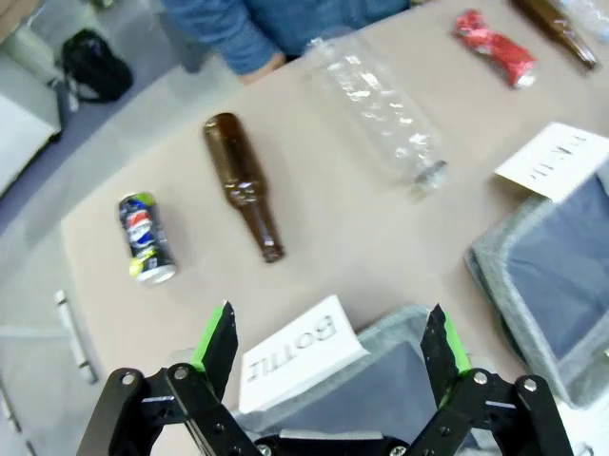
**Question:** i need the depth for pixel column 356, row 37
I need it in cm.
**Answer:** 40.8 cm.

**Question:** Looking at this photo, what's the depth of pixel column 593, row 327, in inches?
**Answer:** 11.9 in.

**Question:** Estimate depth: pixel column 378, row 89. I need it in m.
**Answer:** 0.385 m.

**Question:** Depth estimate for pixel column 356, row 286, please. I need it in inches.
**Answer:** 14.2 in.

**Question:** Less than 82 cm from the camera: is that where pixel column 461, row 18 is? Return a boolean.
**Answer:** True

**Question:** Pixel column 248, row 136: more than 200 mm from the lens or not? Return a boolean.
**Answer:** True

